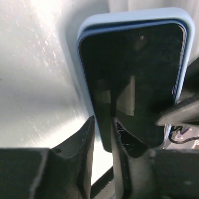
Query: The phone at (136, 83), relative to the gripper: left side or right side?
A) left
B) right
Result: B
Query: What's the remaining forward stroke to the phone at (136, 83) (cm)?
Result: 1.1 centimeters
